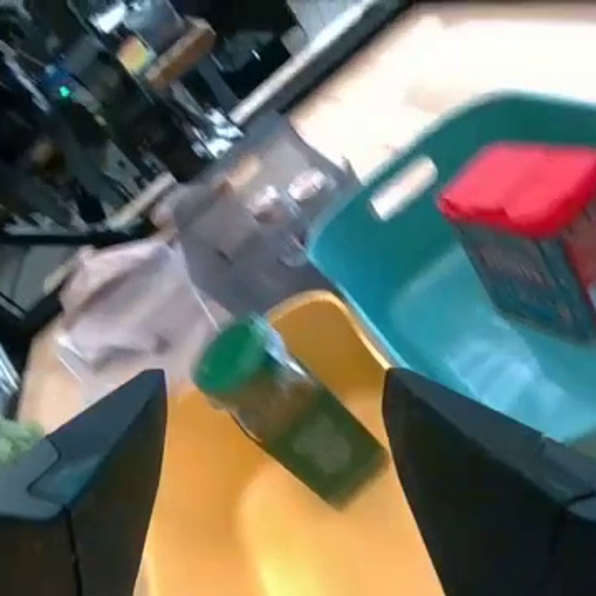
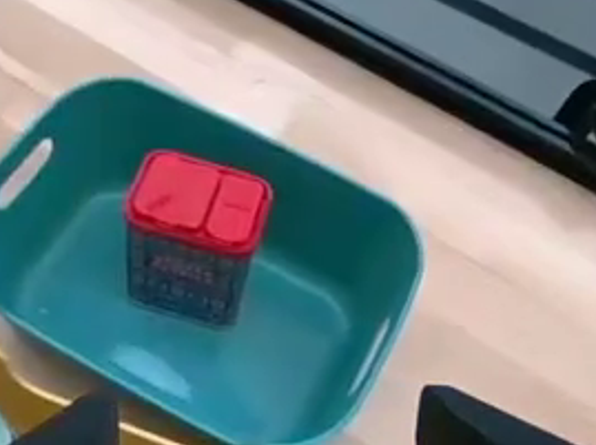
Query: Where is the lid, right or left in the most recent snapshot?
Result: left
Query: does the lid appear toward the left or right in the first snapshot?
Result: right
